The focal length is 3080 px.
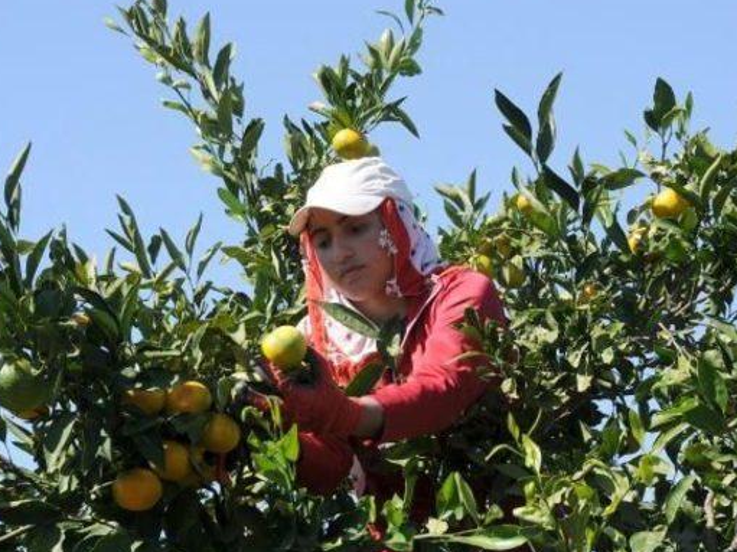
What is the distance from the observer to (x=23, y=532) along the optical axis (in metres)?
4.16

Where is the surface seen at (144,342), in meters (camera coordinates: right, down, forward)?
(-0.30, 0.09, 4.09)

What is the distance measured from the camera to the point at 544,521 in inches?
153

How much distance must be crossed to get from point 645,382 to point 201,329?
2.22 feet

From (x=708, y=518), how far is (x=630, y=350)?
47 cm

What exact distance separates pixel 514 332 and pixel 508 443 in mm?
245

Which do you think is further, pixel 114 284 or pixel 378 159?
pixel 378 159

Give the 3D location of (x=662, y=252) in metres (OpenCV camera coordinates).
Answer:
(0.44, -0.03, 4.62)

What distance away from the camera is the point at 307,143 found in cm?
618

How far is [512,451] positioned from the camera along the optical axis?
447 cm

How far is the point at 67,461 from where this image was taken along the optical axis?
394cm

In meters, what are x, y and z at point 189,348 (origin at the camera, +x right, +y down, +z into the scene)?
(-0.24, 0.10, 4.21)

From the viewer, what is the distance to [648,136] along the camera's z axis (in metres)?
5.12

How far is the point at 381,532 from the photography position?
4537mm

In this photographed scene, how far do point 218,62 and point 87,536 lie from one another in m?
2.11

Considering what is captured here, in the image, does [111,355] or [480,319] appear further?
[480,319]

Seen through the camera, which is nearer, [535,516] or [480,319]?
[535,516]

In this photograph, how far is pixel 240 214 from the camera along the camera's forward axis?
6.03 meters

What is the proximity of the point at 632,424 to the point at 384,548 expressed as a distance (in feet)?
1.36

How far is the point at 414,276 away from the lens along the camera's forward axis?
5.13 m

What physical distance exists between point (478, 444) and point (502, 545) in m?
0.83
